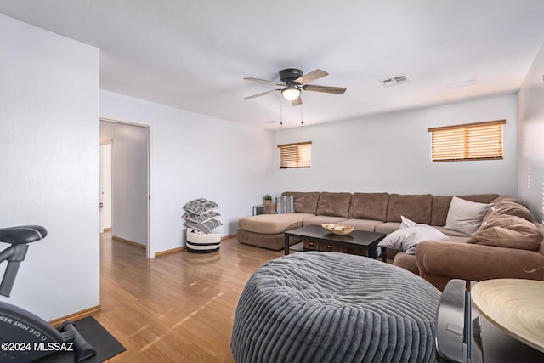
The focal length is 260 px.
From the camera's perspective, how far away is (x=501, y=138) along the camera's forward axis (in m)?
3.90

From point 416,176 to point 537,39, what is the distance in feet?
8.57

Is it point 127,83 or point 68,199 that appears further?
point 127,83

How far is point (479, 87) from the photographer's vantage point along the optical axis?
3.50 m

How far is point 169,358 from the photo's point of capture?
1.72 m

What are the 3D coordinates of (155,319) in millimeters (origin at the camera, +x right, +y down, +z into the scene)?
(-990, 1167, 2201)

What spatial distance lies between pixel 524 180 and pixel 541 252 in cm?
207

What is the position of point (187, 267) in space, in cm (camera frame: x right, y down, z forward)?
(-115, 117, 353)

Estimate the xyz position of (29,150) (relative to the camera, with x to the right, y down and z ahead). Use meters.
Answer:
(-1.88, -0.24, 2.01)

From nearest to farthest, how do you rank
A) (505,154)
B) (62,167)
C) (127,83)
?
1. (62,167)
2. (127,83)
3. (505,154)

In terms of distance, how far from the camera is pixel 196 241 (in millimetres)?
4203

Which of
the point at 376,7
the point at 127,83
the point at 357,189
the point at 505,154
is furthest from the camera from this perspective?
the point at 357,189

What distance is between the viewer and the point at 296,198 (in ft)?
19.0

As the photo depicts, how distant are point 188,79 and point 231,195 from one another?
2.75 metres

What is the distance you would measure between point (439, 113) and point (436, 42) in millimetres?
2417

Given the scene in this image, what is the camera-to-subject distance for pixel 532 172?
9.16ft

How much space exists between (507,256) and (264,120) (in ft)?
14.1

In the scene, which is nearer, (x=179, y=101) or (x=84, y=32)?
(x=84, y=32)

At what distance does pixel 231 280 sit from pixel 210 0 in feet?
8.95

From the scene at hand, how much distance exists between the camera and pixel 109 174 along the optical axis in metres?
6.37

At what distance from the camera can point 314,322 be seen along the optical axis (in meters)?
1.00

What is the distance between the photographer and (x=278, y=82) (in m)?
3.15

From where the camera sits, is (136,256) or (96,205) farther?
(136,256)
